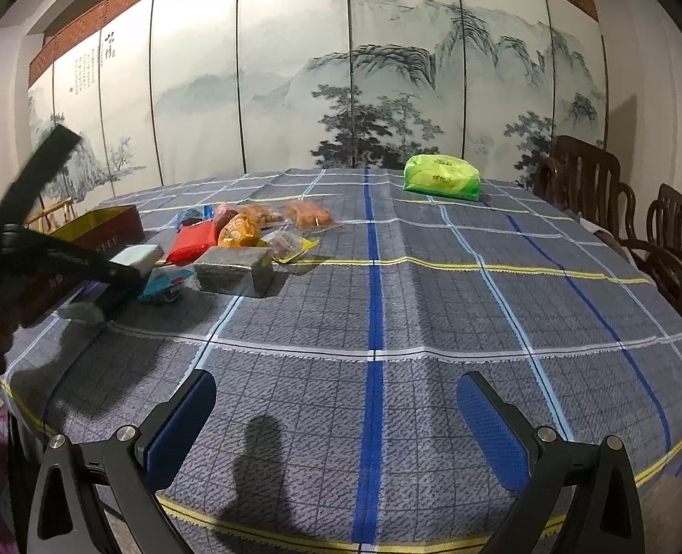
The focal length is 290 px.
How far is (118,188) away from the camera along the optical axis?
129.8 centimetres

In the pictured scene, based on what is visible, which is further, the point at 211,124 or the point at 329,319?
the point at 211,124

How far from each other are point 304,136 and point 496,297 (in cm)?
113.3

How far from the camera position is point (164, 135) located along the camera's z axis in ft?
3.67

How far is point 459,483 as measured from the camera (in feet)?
0.29

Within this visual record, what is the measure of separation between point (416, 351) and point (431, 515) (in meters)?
0.10

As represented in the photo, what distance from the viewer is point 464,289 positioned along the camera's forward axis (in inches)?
8.60

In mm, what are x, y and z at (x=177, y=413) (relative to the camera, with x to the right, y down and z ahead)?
(-51, 42, 71)

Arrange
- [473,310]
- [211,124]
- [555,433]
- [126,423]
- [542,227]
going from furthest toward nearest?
[211,124] > [542,227] > [473,310] > [126,423] > [555,433]

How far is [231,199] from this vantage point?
485mm

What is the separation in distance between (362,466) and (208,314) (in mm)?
152

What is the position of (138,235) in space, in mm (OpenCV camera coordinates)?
(-292, -64, 337)

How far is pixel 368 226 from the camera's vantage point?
339mm

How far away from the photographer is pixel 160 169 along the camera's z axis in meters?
1.22

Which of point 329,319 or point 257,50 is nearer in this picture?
point 329,319

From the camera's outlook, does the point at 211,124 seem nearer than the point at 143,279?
No

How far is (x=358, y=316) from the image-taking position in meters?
0.19

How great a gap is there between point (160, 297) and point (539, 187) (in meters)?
1.49

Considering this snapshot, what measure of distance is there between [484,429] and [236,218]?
10.51 inches

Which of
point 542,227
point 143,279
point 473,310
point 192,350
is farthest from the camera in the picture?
point 542,227

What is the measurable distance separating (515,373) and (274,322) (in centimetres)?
15.8

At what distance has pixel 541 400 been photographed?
0.12m

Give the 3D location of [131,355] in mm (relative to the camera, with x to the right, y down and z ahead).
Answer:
(-144, 53, 153)
